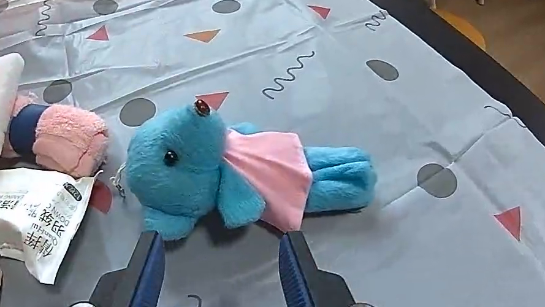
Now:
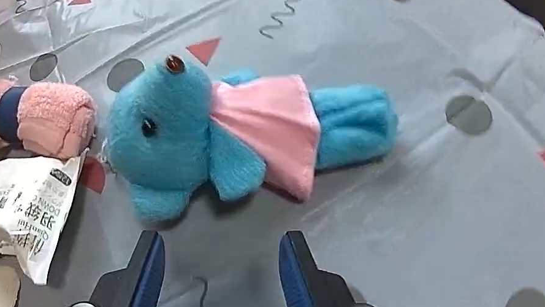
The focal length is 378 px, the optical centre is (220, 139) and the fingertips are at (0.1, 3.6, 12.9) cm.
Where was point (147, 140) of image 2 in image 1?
[167, 168]
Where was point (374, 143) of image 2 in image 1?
[355, 196]
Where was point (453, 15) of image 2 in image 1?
[431, 95]
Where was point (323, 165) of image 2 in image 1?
[311, 209]
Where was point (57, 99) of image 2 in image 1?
[78, 122]
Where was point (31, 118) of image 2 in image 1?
[50, 135]
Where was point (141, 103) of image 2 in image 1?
[167, 136]
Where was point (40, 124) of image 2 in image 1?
[59, 142]
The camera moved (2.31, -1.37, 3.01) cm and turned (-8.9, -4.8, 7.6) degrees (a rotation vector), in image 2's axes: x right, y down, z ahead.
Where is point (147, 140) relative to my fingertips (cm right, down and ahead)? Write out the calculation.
Match in image 1: (167, 168)
Lens distortion: small
Without the rotation = (167, 168) rotated by (8.9, 4.8, -7.6) degrees = (199, 114)
Disparity in x = 199 - 147 = 52 px
Pixels from centre = 199 - 220 = -21 px
Depth = (focal length × move right - pixels from centre × move ahead) / disparity = (378 × 2.31 - (-21) × 3.01) / 52 = (873.18 - (-63.21)) / 52 = 936.39 / 52 = 18.0 cm
Right of the camera = (x - centre x) × depth / focal length = (147 - 220) × 18.0 / 378 = -3.5 cm
Down from the camera = (y - centre y) × depth / focal length = (140 - 139) × 18.0 / 378 = 0.0 cm
Offset = (right, down, depth) - fingertips = (-3.5, 0.0, 18.0) - (0.1, 3.6, 12.9) = (-3.6, -3.6, 5.1) cm
Would the fingertips close on that exact spot? no
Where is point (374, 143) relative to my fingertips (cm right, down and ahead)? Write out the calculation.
Match in image 1: (355, 196)
Lens distortion: too large to triangulate
Depth ≈ 18.1 cm
Right of the camera ≈ 7.8 cm
Down from the camera ≈ 0.2 cm
Offset = (right, down, depth) - fingertips = (7.8, 0.2, 18.1) - (0.1, 3.6, 12.9) = (7.7, -3.4, 5.2) cm
Would the fingertips close on that exact spot? no
